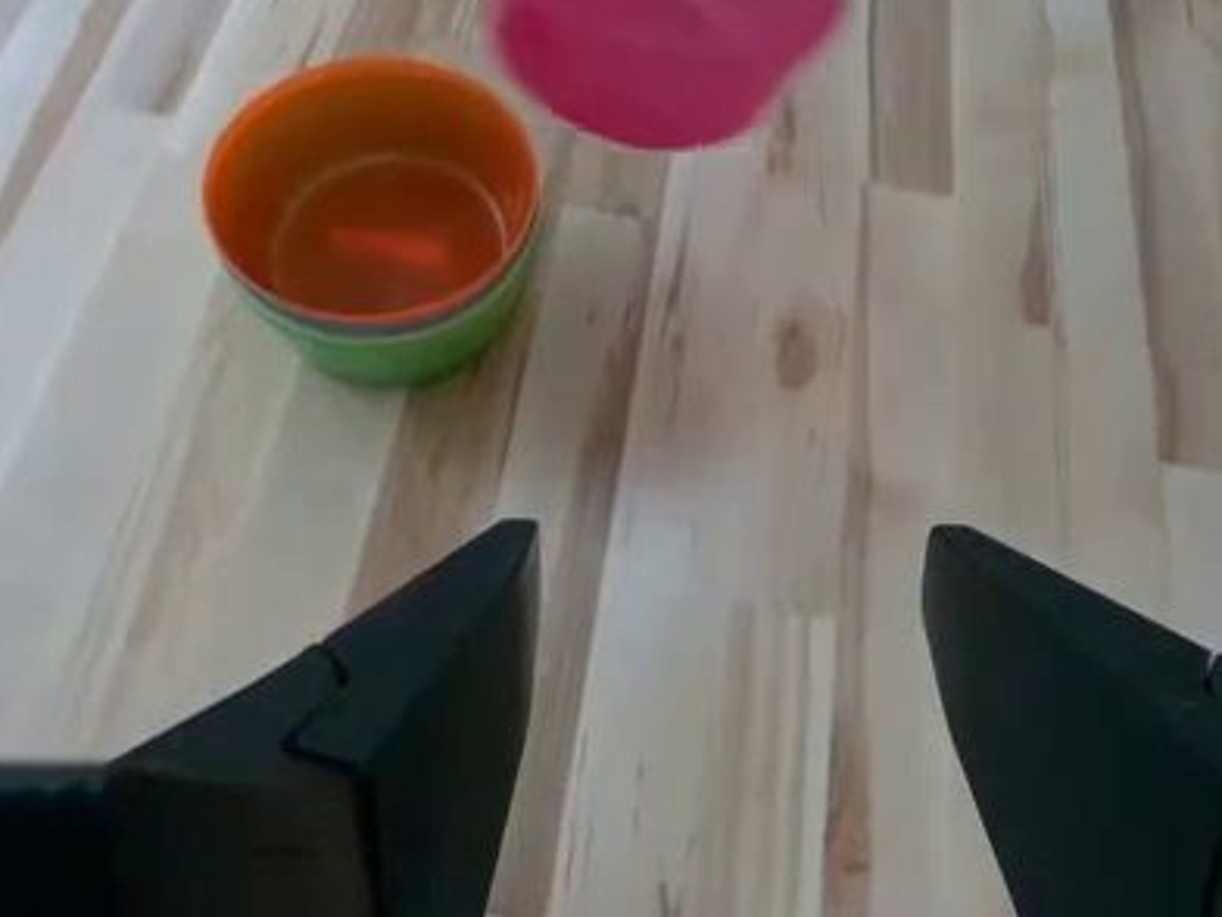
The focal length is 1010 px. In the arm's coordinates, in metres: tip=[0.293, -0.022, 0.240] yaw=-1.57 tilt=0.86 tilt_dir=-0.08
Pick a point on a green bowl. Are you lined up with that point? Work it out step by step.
Green bowl: pixel (378, 360)
Going straight down, the gripper lands at: (622, 834)
Offset right in the picture ~ -0.095 m
Offset up in the picture ~ 0.156 m
Picture right, in the arm's axes = (cos(yaw), sin(yaw)) = (cos(-1.57), sin(-1.57)) = (0.001, -1.000)
Picture up, in the arm's axes = (-sin(yaw), cos(yaw)) = (1.000, 0.001)
Move = offset right * picture right + offset up * picture up = -0.095 * (0.001, -1.000) + 0.156 * (1.000, 0.001) = (0.156, 0.095) m
New position = tip + move = (0.293, -0.022) + (0.156, 0.095) = (0.449, 0.073) m
Length of the move = sqrt(0.156**2 + 0.095**2) = 0.183 m
Lined up (within 0.02 m)? 0.183 >= 0.02, so no
